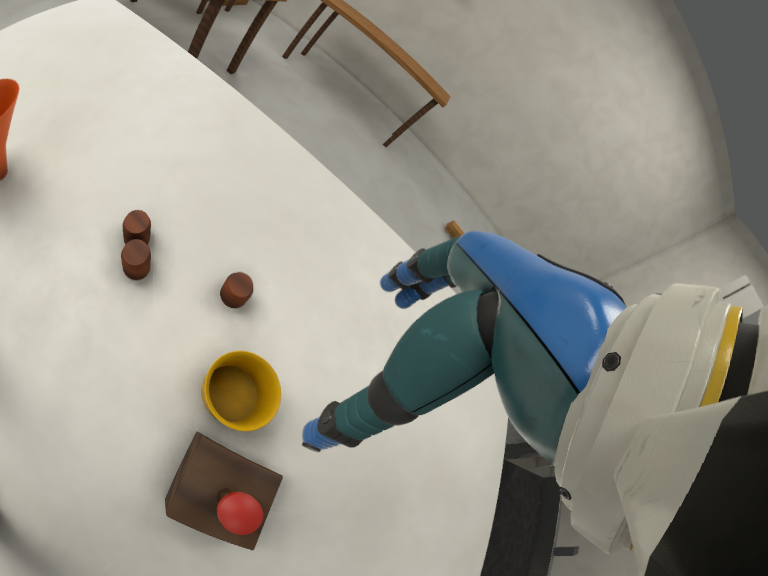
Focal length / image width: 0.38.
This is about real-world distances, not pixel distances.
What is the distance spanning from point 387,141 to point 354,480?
288.5 centimetres

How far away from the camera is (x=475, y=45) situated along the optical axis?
7.712 ft

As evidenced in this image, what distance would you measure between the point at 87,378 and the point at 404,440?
1.588ft

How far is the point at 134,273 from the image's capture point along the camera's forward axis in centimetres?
25.8

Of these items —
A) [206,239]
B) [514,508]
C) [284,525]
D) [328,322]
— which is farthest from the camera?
[514,508]

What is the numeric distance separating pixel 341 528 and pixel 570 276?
0.451 metres

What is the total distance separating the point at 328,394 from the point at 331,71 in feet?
11.529

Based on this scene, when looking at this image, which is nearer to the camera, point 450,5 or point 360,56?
point 450,5

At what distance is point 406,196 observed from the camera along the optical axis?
2612mm

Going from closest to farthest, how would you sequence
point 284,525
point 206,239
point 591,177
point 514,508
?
point 284,525 < point 206,239 < point 514,508 < point 591,177

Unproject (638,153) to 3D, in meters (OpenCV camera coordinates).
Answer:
(3.238, -1.711, 2.460)

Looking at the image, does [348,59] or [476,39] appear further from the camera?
[348,59]

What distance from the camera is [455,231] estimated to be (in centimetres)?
280.6

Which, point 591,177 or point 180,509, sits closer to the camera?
point 180,509

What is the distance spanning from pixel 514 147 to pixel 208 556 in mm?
4002

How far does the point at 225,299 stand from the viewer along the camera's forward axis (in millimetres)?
342

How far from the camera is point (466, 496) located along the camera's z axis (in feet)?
1.672

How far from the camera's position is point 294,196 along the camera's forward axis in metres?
0.502

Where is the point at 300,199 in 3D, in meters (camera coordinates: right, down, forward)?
(-0.154, -0.163, 0.510)

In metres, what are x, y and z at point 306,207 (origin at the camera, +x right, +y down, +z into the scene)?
(-0.142, -0.148, 0.513)

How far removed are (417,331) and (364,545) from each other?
454 mm

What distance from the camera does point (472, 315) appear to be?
8.2 cm

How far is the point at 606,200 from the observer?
10.156ft
